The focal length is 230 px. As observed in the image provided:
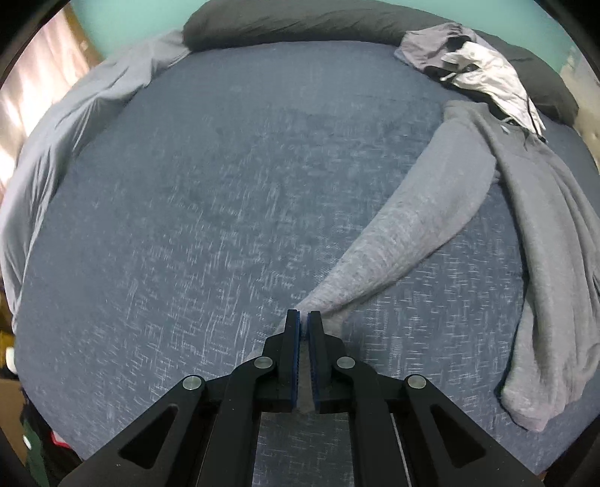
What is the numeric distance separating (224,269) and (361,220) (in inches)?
5.60

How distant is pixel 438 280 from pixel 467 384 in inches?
4.34

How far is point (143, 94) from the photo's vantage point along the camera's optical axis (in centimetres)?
45.0

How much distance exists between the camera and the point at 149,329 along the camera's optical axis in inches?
7.17

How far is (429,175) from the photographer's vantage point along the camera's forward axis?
0.22m

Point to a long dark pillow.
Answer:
(300,22)

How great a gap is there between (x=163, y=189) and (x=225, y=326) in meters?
0.20

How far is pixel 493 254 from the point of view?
20.8cm

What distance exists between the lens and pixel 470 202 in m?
0.22

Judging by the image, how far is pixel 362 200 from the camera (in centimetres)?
24.1

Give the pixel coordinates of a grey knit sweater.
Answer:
(543,224)

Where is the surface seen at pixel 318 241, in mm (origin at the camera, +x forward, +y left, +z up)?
(220, -12, 12)

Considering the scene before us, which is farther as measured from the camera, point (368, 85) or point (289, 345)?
point (368, 85)

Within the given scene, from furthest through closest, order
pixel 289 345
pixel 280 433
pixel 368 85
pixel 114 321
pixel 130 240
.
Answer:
pixel 368 85
pixel 130 240
pixel 114 321
pixel 280 433
pixel 289 345

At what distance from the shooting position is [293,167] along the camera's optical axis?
26.6 cm

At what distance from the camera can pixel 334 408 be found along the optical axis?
0.220ft

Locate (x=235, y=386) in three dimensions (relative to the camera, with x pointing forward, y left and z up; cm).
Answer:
(6.7, 2.4, -4.5)

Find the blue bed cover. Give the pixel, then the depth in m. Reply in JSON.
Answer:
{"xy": [206, 187], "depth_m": 0.255}

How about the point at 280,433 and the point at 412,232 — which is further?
the point at 412,232

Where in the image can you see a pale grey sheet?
(56, 131)

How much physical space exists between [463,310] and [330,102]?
0.39m
